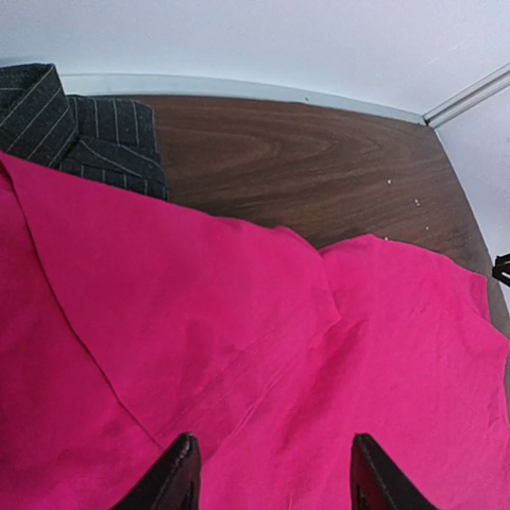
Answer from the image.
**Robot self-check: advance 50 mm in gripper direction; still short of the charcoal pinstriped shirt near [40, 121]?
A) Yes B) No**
A) Yes

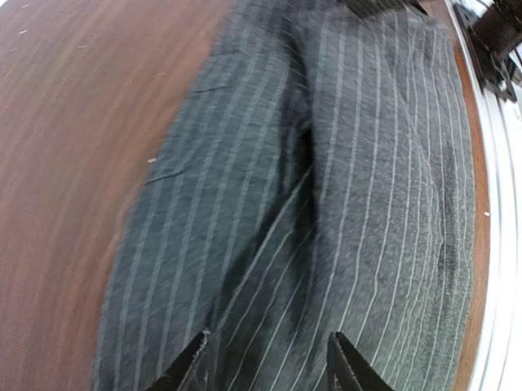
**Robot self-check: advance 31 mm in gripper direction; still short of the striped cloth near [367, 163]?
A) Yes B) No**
A) Yes

